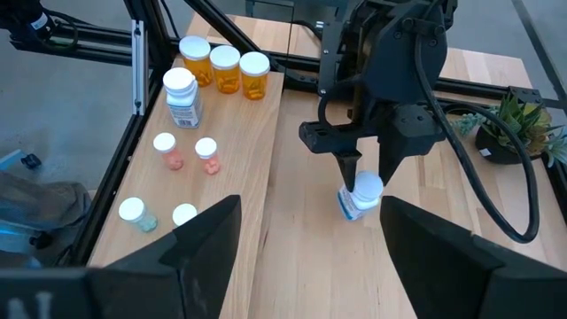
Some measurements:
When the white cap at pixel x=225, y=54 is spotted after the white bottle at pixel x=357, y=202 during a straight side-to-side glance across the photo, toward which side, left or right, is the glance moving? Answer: Left
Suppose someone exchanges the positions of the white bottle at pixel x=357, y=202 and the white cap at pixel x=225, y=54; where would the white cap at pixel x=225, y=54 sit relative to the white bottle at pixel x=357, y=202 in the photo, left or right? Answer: Right
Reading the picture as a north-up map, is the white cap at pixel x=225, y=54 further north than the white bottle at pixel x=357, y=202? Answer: Yes
